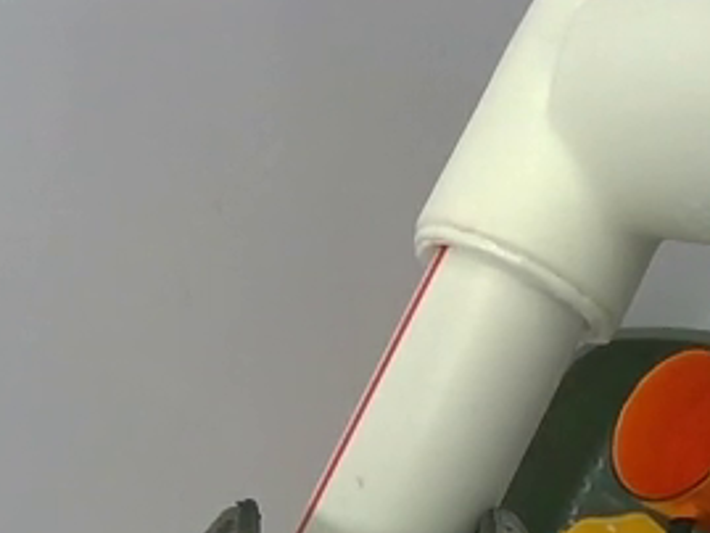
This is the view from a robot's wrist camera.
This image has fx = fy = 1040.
**Roughly how far is pixel (476, 328) from pixel (629, 14) in the actual scene?
A. 8.5 cm
B. 1.2 cm
C. 2.3 cm
D. 4.4 cm**
D. 4.4 cm

**how far away is pixel (479, 478) from the camera in this shot
A. 13.9 cm
B. 56.2 cm
C. 6.9 cm
D. 27.9 cm**
A. 13.9 cm

**is pixel (629, 14) more distant from the lens than pixel (307, 489)
A. No
B. Yes**
A. No

